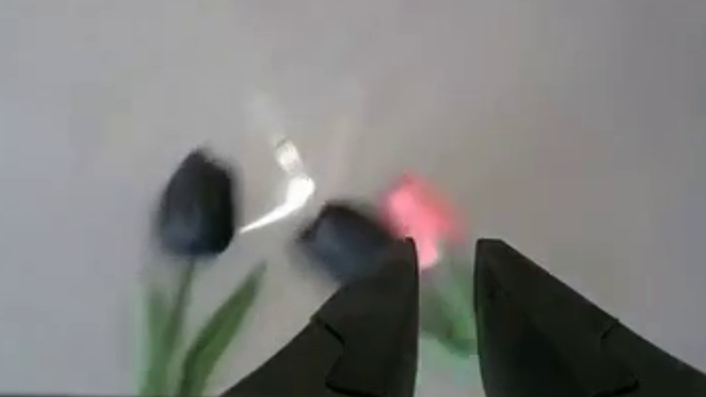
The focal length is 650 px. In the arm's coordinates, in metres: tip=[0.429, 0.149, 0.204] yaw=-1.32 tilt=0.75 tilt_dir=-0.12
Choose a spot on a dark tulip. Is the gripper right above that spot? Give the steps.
Dark tulip: at (195, 207)
Where the gripper would land: (267, 348)
Gap right in the picture ≈ -0.040 m
Gap up in the picture ≈ 0.055 m
Picture right, in the arm's axes = (cos(yaw), sin(yaw)) = (cos(-1.32), sin(-1.32)) = (0.248, -0.969)
Picture up, in the arm's axes = (-sin(yaw), cos(yaw)) = (0.969, 0.248)
Move = gap right · picture right + gap up · picture up = -0.040 · (0.248, -0.969) + 0.055 · (0.969, 0.248) = (0.043, 0.052) m
Target = tip + move = (0.429, 0.149) + (0.043, 0.052) = (0.472, 0.201) m
Length of the move = √(0.043² + 0.052²) = 0.067 m
Lined up (within 0.02 m)? 0.067 ≥ 0.02, so no
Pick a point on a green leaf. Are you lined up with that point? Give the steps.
Green leaf: at (213, 341)
Where the gripper would land: (267, 348)
Gap right in the picture ≈ -0.025 m
Gap up in the picture ≈ 0.002 m
Picture right, in the arm's axes = (cos(yaw), sin(yaw)) = (cos(-1.32), sin(-1.32)) = (0.248, -0.969)
Picture up, in the arm's axes = (-sin(yaw), cos(yaw)) = (0.969, 0.248)
Move = gap right · picture right + gap up · picture up = -0.025 · (0.248, -0.969) + 0.002 · (0.969, 0.248) = (-0.004, 0.025) m
Target = tip + move = (0.429, 0.149) + (-0.004, 0.025) = (0.425, 0.174) m
Length of the move = √((-0.004)² + 0.025²) = 0.025 m
Lined up (within 0.02 m)? 0.025 ≥ 0.02, so no
